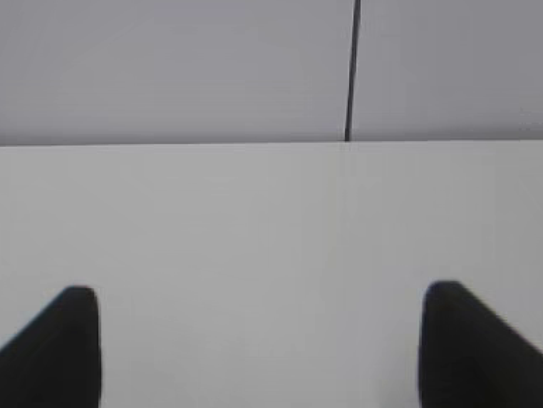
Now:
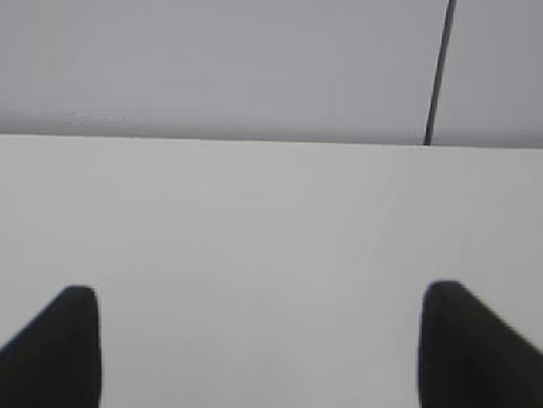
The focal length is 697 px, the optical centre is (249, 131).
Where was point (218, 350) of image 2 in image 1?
[284, 291]
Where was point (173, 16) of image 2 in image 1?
[256, 52]
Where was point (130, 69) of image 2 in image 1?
[219, 92]
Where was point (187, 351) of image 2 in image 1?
[261, 290]
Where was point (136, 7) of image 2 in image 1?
[228, 44]
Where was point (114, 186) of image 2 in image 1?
[204, 180]
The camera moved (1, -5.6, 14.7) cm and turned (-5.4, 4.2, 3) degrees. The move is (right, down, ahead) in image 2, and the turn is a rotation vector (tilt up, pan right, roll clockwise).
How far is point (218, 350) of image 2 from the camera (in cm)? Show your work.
In image 1: (284, 291)
Lens distortion: small
With the camera's turn undone = (284, 291) rotated by (5.4, -4.2, -3) degrees = (239, 222)
Disparity in y = 222 - 350 = -128 px
Pixels from centre = 222 - 131 = 91 px
Depth = (focal length * move down - pixels from centre * move ahead) / disparity = (697 * (-5.6) - 91 * 14.7) / (-128) = (-3903.2 - 1337.7) / (-128) = -5240.9 / (-128) = 40.9 cm
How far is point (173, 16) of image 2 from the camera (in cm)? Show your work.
In image 1: (256, 52)
Lens distortion: small
With the camera's turn undone = (256, 52) rotated by (5.4, -4.2, -3) degrees = (199, -15)
Disparity in y = -15 - 16 = -31 px
Pixels from centre = -15 - 131 = -146 px
Depth = (focal length * move down - pixels from centre * move ahead) / disparity = (697 * (-5.6) - (-146) * 14.7) / (-31) = (-3903.2 - (-2146.2)) / (-31) = -1757 / (-31) = 56.7 cm
